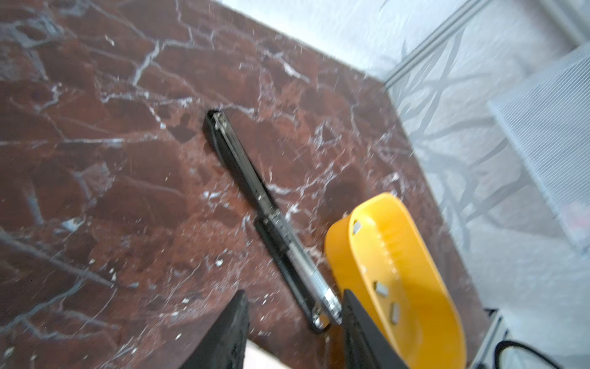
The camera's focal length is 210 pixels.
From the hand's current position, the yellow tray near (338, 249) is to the right.
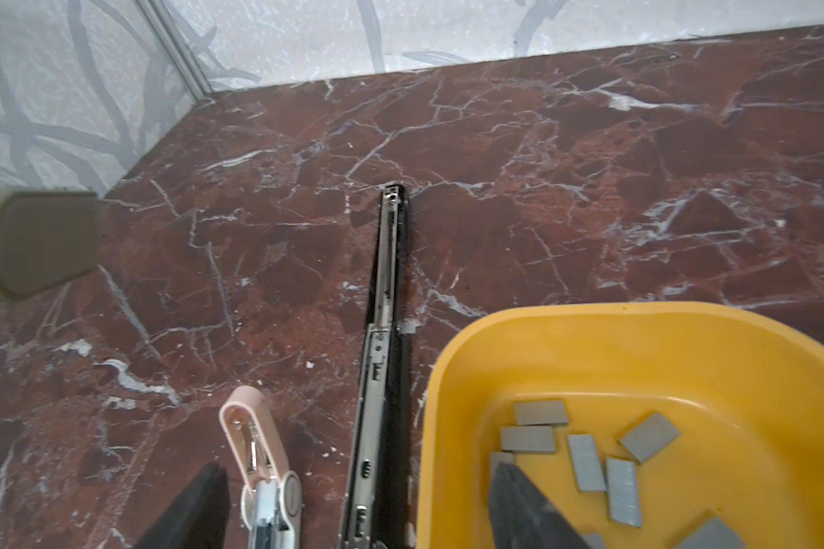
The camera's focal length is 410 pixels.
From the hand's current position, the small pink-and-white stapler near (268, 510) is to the left.
